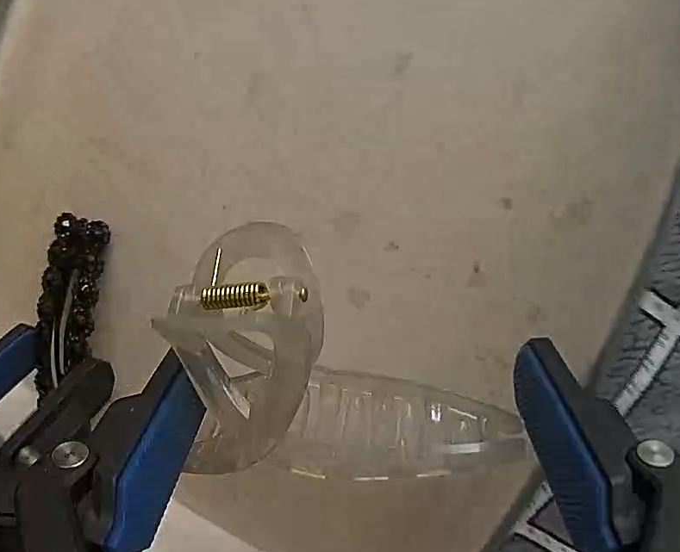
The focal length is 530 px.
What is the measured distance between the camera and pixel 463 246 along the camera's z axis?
13.7 cm

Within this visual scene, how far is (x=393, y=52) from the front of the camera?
0.135 m

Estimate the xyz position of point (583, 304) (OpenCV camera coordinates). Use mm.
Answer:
(64, 9, 130)

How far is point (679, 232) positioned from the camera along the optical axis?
0.400 feet

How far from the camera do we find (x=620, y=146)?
0.398 ft

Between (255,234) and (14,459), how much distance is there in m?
0.100

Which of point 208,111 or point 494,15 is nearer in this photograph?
point 494,15

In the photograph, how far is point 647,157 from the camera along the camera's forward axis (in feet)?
0.392

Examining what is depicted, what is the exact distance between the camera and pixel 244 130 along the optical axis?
150mm

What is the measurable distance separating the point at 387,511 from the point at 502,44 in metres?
0.142

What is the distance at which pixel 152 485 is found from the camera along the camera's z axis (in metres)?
0.081

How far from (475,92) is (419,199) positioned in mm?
32

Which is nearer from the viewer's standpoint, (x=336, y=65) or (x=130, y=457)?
(x=130, y=457)

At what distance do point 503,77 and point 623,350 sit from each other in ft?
0.266

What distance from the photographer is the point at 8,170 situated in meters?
0.174

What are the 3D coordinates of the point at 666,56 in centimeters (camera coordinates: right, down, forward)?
(8.7, -5.6, 11.3)

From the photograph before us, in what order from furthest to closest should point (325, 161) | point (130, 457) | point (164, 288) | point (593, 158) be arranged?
point (164, 288)
point (325, 161)
point (593, 158)
point (130, 457)

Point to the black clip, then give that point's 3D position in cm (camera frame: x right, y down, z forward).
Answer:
(74, 289), at (-9.1, 0.7, 16.7)
